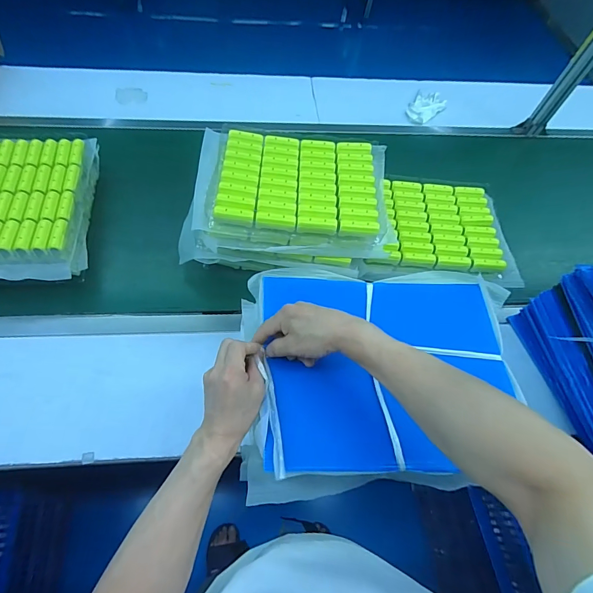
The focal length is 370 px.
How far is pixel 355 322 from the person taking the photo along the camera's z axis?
17.05 inches

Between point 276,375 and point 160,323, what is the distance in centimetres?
37.9

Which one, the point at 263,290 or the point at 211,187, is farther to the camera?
the point at 211,187

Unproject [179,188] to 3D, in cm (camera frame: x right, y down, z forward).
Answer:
(-32.0, -29.3, 98.9)

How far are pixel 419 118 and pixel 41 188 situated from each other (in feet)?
3.644

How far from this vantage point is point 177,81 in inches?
46.89

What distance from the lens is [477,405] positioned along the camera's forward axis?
1.088 ft

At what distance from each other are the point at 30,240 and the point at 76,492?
34.18 inches

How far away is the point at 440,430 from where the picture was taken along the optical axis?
0.356 m

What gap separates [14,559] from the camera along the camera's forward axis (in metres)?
0.900

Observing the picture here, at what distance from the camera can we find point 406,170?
43.13 inches

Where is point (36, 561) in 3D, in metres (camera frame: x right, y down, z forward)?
(-0.720, 0.734, 0.969)

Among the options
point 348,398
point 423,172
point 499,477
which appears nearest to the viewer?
point 499,477

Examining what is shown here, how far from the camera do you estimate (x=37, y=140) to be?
0.838 m

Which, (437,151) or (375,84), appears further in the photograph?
(375,84)

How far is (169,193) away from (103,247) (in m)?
0.236

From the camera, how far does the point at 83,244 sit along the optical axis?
799mm

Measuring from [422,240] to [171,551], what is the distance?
2.563ft

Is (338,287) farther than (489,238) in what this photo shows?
No

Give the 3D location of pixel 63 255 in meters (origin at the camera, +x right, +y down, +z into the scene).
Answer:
(-0.477, -0.085, 0.726)

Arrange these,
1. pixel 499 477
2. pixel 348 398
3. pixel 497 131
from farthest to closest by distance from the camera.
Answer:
pixel 497 131 > pixel 348 398 > pixel 499 477

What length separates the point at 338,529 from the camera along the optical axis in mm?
1666

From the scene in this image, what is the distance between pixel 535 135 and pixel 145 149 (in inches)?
47.35
